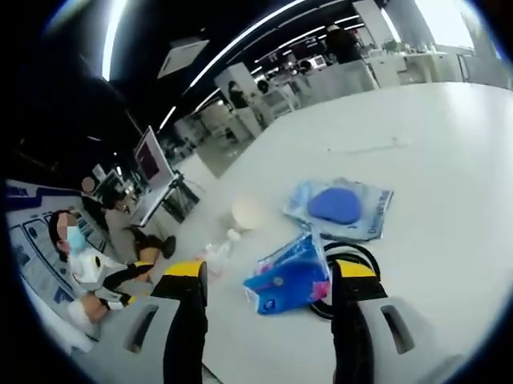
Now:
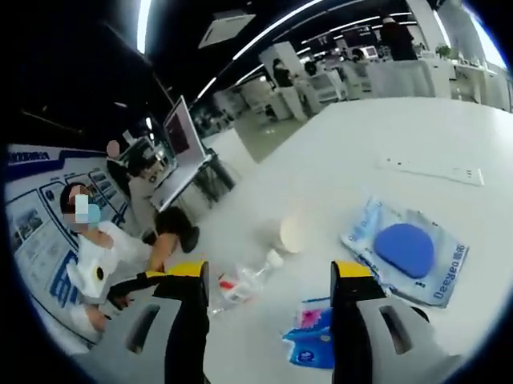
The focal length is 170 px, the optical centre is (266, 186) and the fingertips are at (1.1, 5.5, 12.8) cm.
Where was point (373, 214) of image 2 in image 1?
[305, 189]
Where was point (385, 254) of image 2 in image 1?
[318, 213]
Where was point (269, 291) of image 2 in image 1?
[234, 262]
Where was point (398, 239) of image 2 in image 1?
[327, 200]
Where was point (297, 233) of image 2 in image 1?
[248, 213]
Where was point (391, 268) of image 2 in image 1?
[325, 222]
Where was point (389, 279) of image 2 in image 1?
[323, 229]
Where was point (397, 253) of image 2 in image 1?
[327, 210]
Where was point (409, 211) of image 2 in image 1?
[335, 179]
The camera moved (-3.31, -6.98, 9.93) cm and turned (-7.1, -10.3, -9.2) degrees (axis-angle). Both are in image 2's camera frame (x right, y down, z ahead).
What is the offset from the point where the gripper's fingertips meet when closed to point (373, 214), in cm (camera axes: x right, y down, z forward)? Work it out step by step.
Same point in image 1: (305, 189)
Lens distortion: too large to triangulate
Estimated depth ≈ 24.5 cm
Right of the camera ≈ 18.2 cm
Down from the camera ≈ 4.9 cm
From the fingertips = (right, down, depth) − fingertips = (18.2, 4.9, 24.5) − (1.1, 5.5, 12.8) = (17.1, -0.6, 11.7) cm
Is that point where the fingertips would close? no
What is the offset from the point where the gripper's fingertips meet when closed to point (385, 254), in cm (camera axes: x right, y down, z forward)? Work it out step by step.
Same point in image 1: (318, 213)
Lens distortion: too large to triangulate
Estimated depth ≈ 19.1 cm
Right of the camera ≈ 17.5 cm
Down from the camera ≈ 10.0 cm
From the fingertips = (right, down, depth) − fingertips = (17.5, 10.0, 19.1) − (1.1, 5.5, 12.8) = (16.4, 4.5, 6.3) cm
Is that point where the fingertips would close? no
